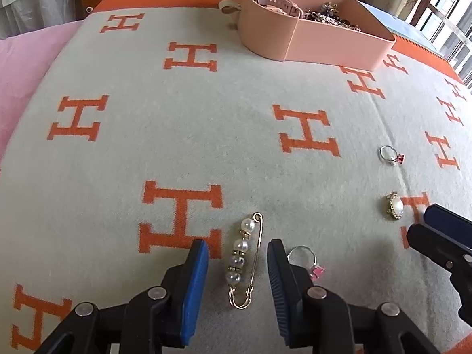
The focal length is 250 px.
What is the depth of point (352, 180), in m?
0.163
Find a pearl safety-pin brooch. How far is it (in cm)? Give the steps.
Pixel: (241, 246)
Edges: (230, 257), (257, 262)
Span in pixels = √((257 − 230)² + (262 − 257)²) = 27 px
Actual span ≈ 1.5 cm
Distance from the camera = focal length × actual span / span in pixels = 250 × 1.5 / 27 = 13.9 cm
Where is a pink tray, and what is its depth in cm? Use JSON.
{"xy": [277, 36], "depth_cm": 19.1}
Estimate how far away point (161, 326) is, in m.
0.063
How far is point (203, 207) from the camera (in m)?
0.139
